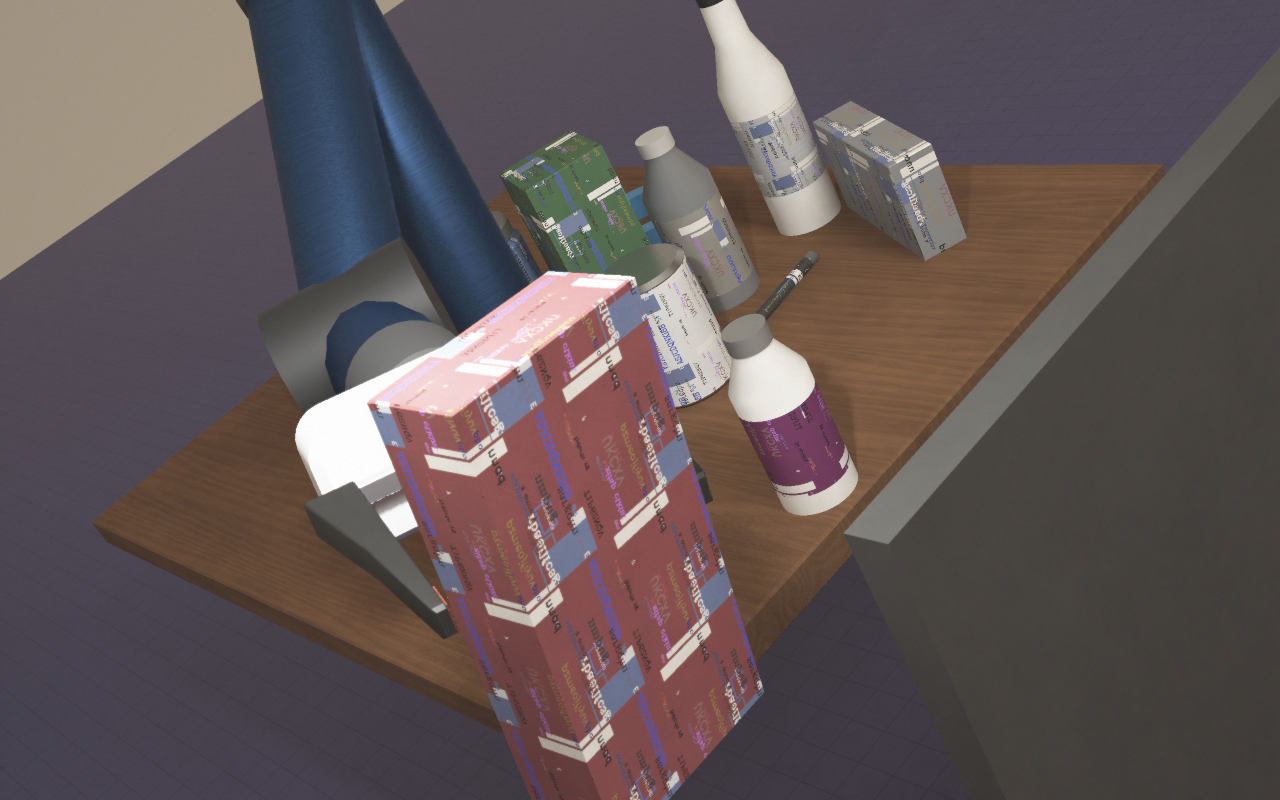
Which sits in front relative to the camera, the bottle seen at (786, 419) or the box seen at (890, 179)? Answer: The bottle.
How much is the distance from the box seen at (890, 179) to the pen seen at (788, 284)? Answer: 5.1 inches.
What's the spatial distance between point (540, 675) and the bottle seen at (786, 419)? Answer: 19.6 inches.
